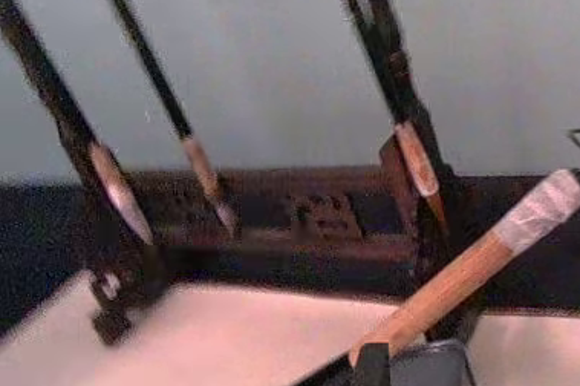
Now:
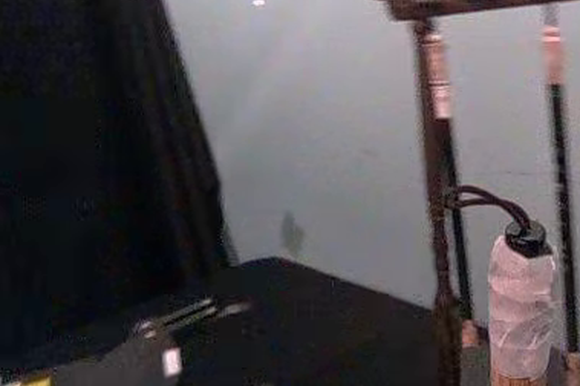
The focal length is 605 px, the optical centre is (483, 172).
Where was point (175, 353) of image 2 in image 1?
out of view
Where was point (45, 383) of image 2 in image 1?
out of view
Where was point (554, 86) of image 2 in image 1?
out of view
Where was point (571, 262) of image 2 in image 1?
[144, 42]
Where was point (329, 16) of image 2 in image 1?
out of view
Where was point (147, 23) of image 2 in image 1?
out of view
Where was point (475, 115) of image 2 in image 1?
out of view
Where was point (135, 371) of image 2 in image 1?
out of view
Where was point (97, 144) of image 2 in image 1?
out of view
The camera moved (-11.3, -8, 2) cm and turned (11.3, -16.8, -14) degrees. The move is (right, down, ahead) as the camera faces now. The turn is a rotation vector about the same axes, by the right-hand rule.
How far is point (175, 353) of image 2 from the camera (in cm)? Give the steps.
In image 1: out of view, so can't triangulate
Depth by eye ~ 39.7 cm
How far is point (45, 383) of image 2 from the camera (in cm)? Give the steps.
In image 1: out of view, so can't triangulate
Depth by eye ~ 36.8 cm
